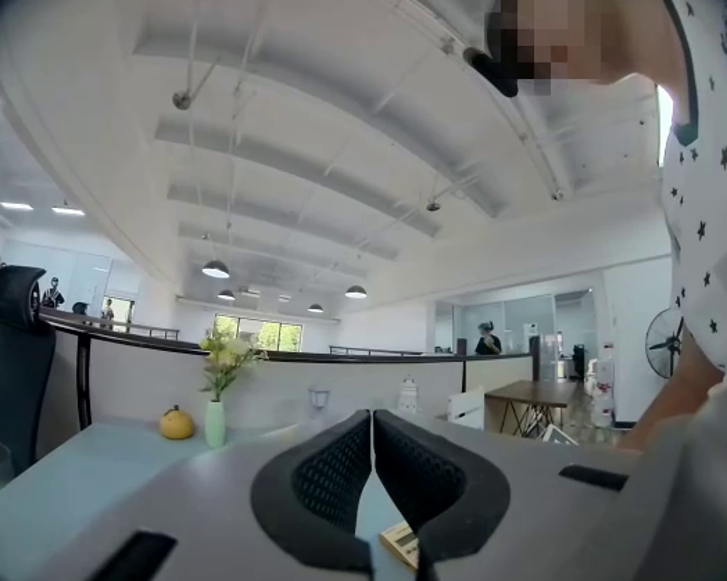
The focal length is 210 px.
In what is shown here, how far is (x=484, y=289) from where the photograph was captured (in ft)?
11.998

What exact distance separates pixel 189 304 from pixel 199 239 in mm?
1829

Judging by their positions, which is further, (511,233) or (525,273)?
(511,233)

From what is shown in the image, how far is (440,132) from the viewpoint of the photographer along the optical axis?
7.527ft

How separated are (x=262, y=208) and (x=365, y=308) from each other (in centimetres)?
368.0

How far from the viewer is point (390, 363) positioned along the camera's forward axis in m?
0.917

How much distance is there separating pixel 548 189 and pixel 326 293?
18.657ft

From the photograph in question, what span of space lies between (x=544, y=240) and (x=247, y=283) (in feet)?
22.874

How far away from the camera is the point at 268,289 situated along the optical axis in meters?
5.700

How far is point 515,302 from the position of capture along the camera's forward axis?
14.637 ft

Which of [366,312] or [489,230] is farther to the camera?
[366,312]

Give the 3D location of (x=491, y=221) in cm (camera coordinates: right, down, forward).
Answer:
(244.3, -137.0, 358.2)

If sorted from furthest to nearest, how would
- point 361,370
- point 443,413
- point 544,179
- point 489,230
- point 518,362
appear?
point 489,230 → point 544,179 → point 518,362 → point 443,413 → point 361,370

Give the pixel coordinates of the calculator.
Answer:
(397, 542)

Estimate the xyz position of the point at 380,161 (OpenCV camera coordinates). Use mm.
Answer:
(256, -1975, 2955)

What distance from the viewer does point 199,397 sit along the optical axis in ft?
1.621

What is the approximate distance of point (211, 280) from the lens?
5206mm

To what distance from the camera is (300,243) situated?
202.73 inches
